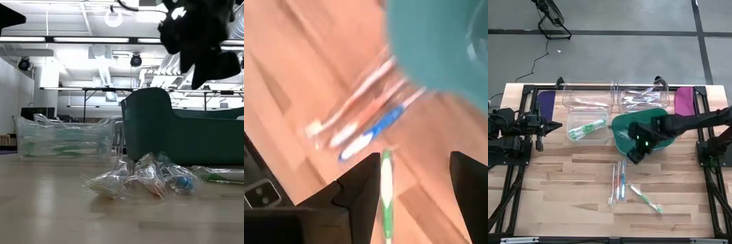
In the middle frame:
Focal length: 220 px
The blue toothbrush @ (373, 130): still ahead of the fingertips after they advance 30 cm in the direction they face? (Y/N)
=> N
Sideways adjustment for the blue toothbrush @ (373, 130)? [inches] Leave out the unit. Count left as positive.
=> 1.5
